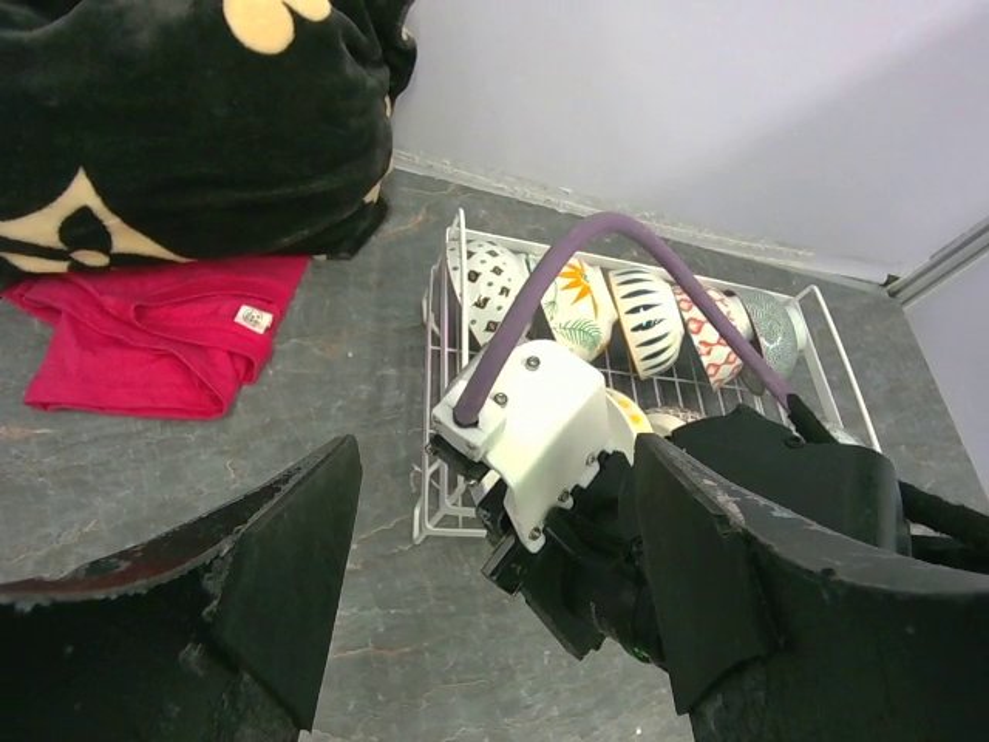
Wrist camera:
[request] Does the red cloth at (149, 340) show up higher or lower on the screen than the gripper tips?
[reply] higher
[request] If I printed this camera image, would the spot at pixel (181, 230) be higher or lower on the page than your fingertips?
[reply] higher
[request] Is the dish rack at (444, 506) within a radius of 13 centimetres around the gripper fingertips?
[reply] no
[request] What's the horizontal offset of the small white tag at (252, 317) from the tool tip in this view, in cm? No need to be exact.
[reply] left by 21 centimetres
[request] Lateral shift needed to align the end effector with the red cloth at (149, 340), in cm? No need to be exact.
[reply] left by 28 centimetres
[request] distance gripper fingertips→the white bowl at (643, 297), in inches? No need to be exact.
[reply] 17 inches
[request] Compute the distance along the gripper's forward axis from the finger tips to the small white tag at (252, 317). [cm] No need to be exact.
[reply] 29 centimetres
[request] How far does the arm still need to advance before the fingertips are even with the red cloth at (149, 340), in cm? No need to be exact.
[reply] 25 centimetres
